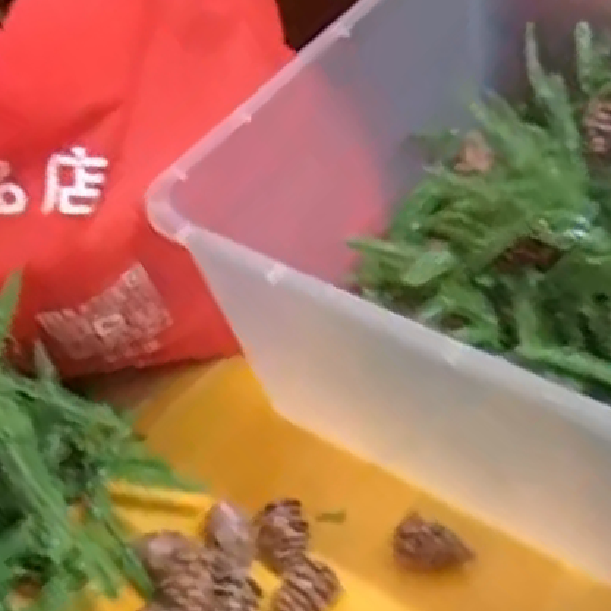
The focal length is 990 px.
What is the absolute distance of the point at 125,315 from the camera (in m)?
0.44

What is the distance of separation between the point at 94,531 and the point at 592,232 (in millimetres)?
259

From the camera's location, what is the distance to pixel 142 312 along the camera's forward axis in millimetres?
448

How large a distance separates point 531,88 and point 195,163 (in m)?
0.25

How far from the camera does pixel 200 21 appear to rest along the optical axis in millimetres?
442

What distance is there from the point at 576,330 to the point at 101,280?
0.737ft

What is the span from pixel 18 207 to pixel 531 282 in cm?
24.8

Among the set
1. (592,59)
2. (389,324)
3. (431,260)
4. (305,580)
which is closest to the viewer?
(389,324)

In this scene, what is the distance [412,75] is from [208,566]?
0.29 m

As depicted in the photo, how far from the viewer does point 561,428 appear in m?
0.32

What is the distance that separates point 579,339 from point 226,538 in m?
0.19

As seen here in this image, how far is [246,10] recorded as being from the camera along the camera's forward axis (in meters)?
0.48

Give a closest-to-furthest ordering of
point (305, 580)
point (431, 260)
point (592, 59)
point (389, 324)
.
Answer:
point (389, 324)
point (305, 580)
point (431, 260)
point (592, 59)

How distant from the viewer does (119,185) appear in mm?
391

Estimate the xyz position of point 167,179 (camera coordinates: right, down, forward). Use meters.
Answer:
(-0.056, -0.051, 0.408)

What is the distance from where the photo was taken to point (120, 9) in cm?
38.7

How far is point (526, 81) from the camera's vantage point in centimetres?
58.3

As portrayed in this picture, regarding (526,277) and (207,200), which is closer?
(207,200)

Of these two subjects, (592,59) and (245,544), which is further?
(592,59)

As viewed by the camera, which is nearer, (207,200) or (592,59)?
(207,200)

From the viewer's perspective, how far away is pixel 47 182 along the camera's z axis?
1.238 feet

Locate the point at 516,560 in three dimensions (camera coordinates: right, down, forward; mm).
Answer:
(97, 117, 447)

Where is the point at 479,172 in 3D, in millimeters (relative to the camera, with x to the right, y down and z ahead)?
(96, -73, 544)
